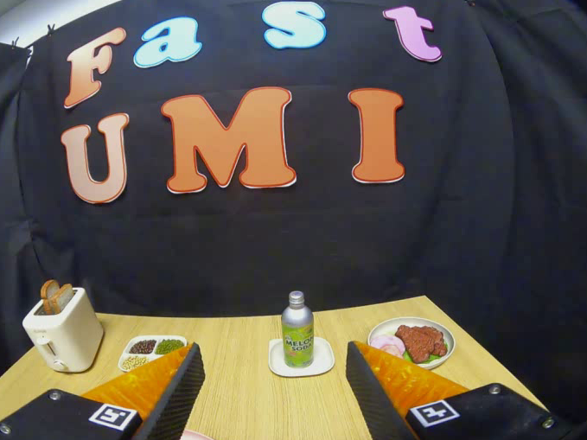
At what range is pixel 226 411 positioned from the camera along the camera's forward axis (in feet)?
1.25

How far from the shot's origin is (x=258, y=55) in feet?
2.31

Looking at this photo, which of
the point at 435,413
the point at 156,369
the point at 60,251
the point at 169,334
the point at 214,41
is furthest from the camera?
the point at 60,251

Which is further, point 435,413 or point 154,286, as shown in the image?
point 154,286

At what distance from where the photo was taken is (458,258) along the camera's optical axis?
0.82m

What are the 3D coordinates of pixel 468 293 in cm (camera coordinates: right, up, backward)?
(63.5, -29.0, -84.4)

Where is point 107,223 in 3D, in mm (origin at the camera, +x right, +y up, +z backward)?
(-600, -6, -778)

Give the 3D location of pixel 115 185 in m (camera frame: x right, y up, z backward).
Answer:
(-0.551, 0.131, -0.753)

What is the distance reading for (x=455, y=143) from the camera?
77.2 centimetres

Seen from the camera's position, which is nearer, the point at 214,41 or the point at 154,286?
the point at 214,41

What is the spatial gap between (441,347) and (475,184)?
1.966ft

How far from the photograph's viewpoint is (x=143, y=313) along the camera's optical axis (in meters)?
0.85

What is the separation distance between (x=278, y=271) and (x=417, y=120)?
2.213 feet

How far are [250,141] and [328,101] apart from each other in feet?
0.85

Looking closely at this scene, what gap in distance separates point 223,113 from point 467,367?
0.93 metres

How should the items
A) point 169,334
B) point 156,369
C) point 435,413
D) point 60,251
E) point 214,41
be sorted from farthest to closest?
point 60,251 > point 214,41 > point 169,334 > point 156,369 > point 435,413

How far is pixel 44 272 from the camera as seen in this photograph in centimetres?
76.1

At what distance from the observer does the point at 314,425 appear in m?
0.34

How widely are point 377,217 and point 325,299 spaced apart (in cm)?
32.5

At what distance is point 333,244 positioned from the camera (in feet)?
2.65

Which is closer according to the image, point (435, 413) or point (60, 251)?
point (435, 413)

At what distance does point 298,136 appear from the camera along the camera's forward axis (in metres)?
0.75

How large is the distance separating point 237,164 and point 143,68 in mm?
505
